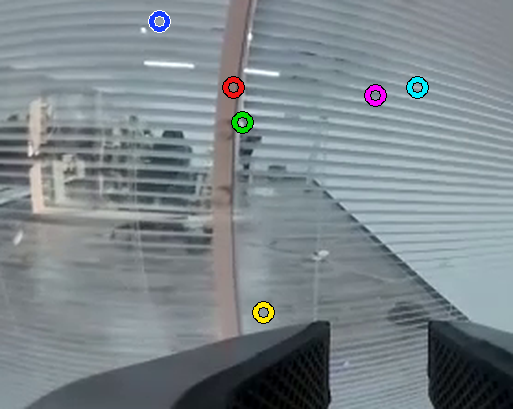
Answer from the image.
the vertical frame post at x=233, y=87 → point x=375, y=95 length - 262 mm
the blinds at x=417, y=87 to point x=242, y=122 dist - 351 mm
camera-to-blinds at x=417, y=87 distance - 465 mm
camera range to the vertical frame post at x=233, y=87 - 465 mm
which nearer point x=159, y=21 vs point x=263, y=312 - point x=159, y=21
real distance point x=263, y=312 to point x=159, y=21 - 575 mm
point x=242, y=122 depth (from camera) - 500 mm
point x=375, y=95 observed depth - 477 mm
